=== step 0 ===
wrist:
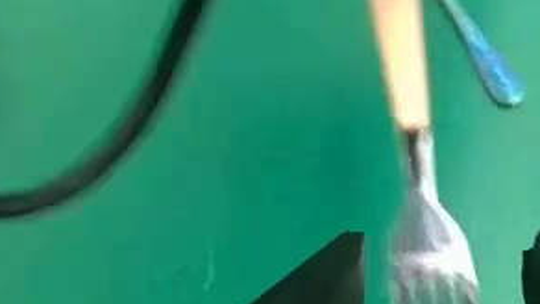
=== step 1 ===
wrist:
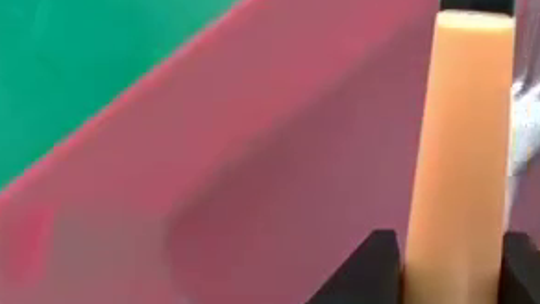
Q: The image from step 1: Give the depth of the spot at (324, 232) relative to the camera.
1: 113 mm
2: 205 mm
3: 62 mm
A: 2
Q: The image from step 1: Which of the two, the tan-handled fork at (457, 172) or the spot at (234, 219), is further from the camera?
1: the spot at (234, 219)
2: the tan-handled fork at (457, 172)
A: 1
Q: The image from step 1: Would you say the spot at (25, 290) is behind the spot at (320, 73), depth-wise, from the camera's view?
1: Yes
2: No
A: 2
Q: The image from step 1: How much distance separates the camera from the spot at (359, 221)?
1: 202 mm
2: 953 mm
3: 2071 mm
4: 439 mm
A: 1
